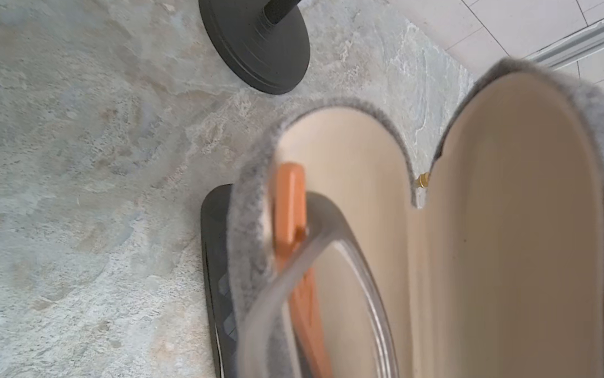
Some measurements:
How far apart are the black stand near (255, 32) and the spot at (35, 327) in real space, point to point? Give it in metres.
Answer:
0.274 meters.
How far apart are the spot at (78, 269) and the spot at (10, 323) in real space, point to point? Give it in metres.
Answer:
0.042 meters.
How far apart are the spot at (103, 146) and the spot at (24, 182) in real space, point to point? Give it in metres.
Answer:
0.049 meters.
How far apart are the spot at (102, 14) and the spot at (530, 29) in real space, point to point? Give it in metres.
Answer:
0.633 meters.
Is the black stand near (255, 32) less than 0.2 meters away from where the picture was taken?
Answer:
No.
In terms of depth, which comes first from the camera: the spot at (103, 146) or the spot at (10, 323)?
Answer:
The spot at (10, 323).
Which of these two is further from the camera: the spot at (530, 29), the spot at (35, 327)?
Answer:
The spot at (530, 29).
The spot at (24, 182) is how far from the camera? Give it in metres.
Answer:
0.241 meters.
